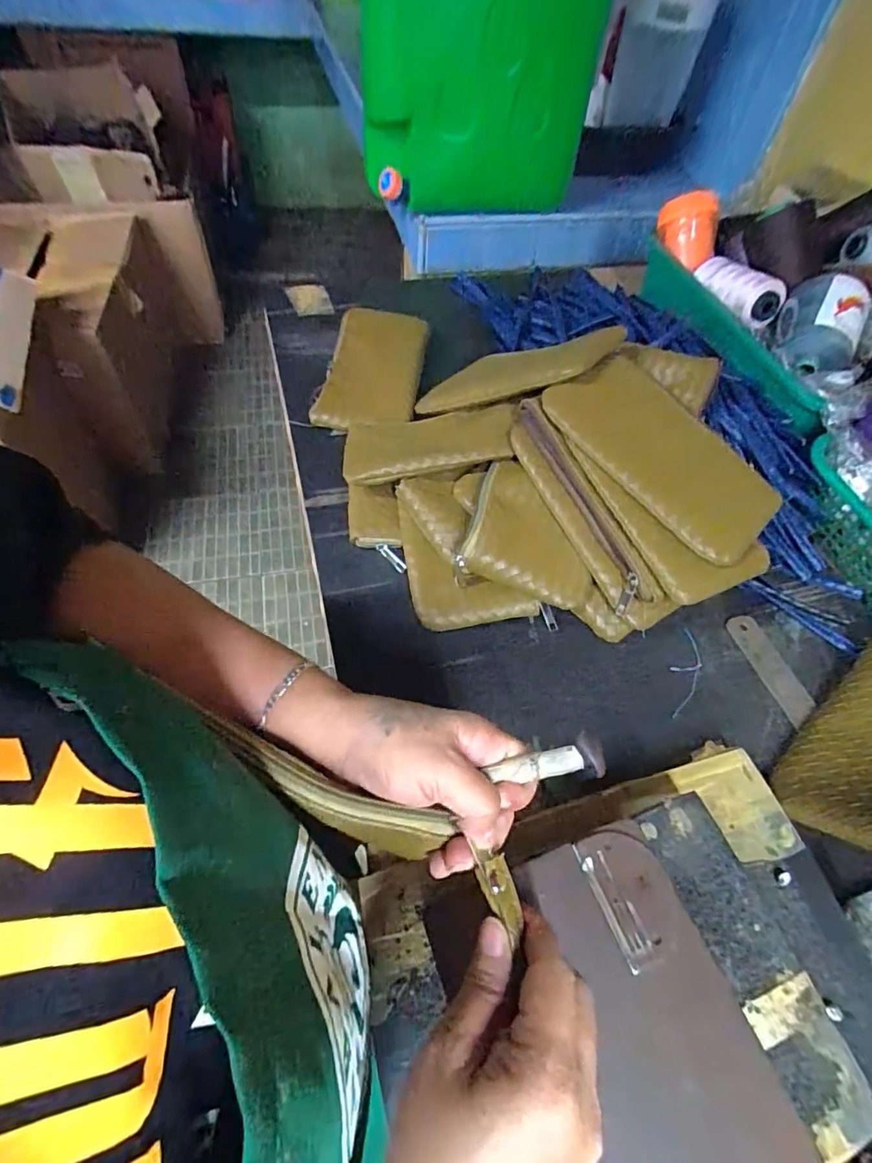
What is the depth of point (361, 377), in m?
0.596
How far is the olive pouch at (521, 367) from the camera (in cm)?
52.6
